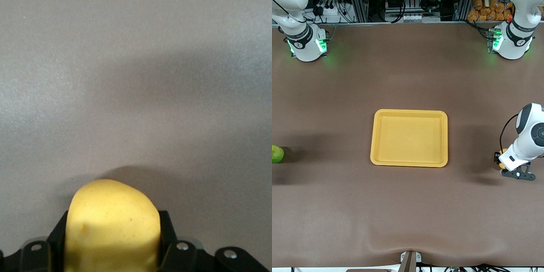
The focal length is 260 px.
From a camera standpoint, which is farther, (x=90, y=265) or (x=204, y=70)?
(x=204, y=70)

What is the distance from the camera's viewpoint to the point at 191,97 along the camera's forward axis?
14.9 centimetres

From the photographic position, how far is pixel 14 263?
0.361ft

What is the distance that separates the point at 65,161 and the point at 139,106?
0.056 meters

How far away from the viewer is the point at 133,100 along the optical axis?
15.0 centimetres

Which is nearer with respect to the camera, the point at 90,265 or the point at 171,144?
the point at 90,265

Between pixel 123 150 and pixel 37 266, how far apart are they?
3.01 inches

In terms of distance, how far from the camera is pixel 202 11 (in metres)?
0.141

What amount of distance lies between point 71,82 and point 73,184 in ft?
0.204

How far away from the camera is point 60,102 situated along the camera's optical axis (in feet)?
0.499

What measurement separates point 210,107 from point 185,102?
0.015 meters

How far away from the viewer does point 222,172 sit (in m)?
0.155

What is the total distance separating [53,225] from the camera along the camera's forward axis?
0.165 metres

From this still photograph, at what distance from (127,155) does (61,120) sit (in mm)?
44

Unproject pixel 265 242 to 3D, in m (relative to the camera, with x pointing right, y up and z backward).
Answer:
(0.081, -0.066, -0.161)

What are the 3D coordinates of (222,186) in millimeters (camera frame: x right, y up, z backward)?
(52, -31, -156)

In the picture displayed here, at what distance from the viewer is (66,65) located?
0.149 metres

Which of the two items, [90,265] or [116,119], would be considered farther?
[116,119]

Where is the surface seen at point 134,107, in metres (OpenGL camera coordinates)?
(-0.001, 0.017, -0.151)

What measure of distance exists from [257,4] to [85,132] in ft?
0.389

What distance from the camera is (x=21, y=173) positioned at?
0.524ft
